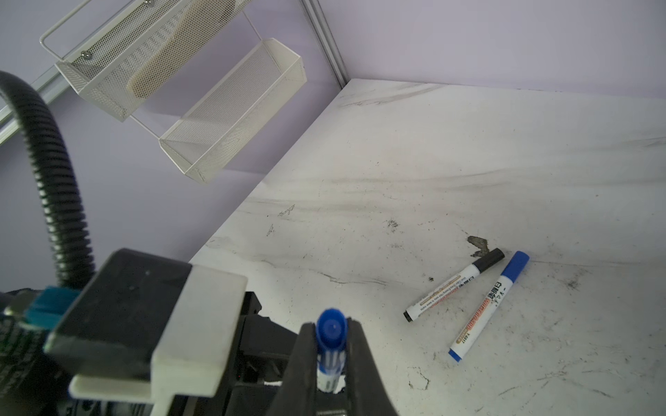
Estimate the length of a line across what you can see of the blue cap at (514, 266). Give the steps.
Actual size ≈ 3.4 cm
Edges: (507, 277), (524, 253)
Size in pixels = √((524 - 507)² + (277 - 253)²) = 29 px
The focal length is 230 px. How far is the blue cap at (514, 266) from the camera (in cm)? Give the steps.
Distance from the camera = focal length × actual size / size in pixels = 230 × 3.4 / 29 = 27.0 cm
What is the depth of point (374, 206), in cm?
42.0
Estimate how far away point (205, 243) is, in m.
0.626
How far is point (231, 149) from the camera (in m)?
0.495
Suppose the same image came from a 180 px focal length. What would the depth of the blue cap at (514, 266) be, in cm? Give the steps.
Distance from the camera = focal length × actual size / size in pixels = 180 × 3.4 / 29 = 21.1 cm
